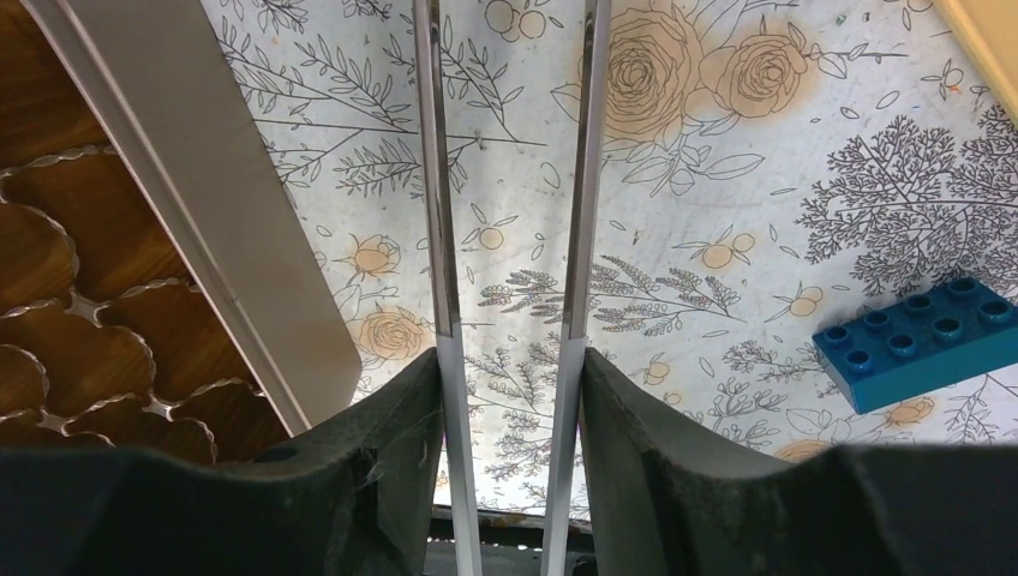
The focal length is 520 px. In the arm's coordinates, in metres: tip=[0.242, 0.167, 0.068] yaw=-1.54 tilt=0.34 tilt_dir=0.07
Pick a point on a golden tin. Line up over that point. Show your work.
Golden tin: pixel (216, 205)
Where the gripper would land: (514, 255)
Gap right in the picture ≈ -0.088 m
Gap up in the picture ≈ 0.037 m
Picture right, in the arm's axes = (cos(yaw), sin(yaw)) = (cos(-1.54), sin(-1.54)) = (0.031, -1.000)
Picture up, in the arm's axes = (-sin(yaw), cos(yaw)) = (1.000, 0.031)
Move = gap right · picture right + gap up · picture up = -0.088 · (0.031, -1.000) + 0.037 · (1.000, 0.031) = (0.034, 0.089) m
Goal = tip + move = (0.242, 0.167) + (0.034, 0.089) = (0.276, 0.256) m
Length of the move = √(0.034² + 0.089²) = 0.095 m
Lined up before moving (within 0.02 m)? 0.095 ≥ 0.02, so no
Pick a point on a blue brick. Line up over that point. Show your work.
Blue brick: pixel (918, 342)
Where the gripper would land: (514, 255)
Gap right in the picture ≈ 0.156 m
Gap up in the picture ≈ -0.026 m
Picture right, in the arm's axes = (cos(yaw), sin(yaw)) = (cos(-1.54), sin(-1.54)) = (0.031, -1.000)
Picture up, in the arm's axes = (-sin(yaw), cos(yaw)) = (1.000, 0.031)
Move = gap right · picture right + gap up · picture up = 0.156 · (0.031, -1.000) + (-0.026) · (1.000, 0.031) = (-0.021, -0.157) m
Goal = tip + move = (0.242, 0.167) + (-0.021, -0.157) = (0.221, 0.010) m
Length of the move = √((-0.021)² + (-0.157)²) = 0.158 m
Lined up before moving (within 0.02 m)? 0.158 ≥ 0.02, so no
